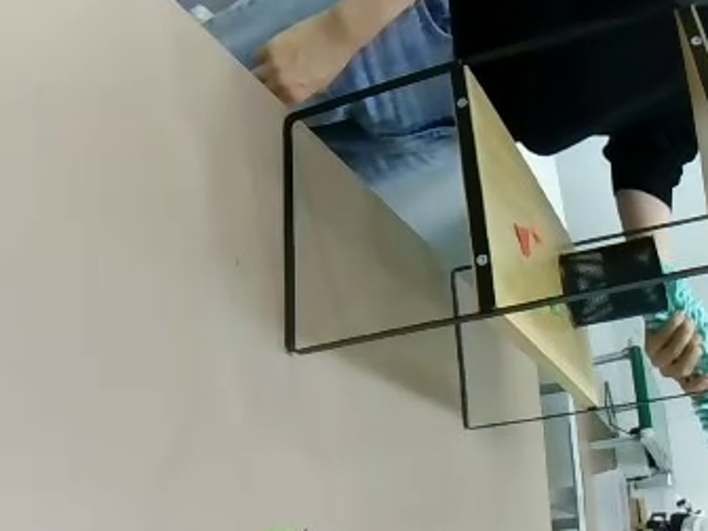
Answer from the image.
For this image, determine the depth of the shelf at (504, 239). ~555 millimeters
Does the gap between the lens and the point at (485, 108) exceed 300 millimeters? yes
Distance, the point at (485, 108) to the shelf at (504, 239)? ~120 millimeters
Which object, the point at (74, 91) or the point at (584, 270), has more distance to the camera? the point at (584, 270)
Quick check: how far is the point at (586, 60) from the point at (584, 270)? ~228 millimeters
distance camera the point at (586, 60) ~778 millimeters
distance from camera to the point at (333, 230)? ~677 millimeters
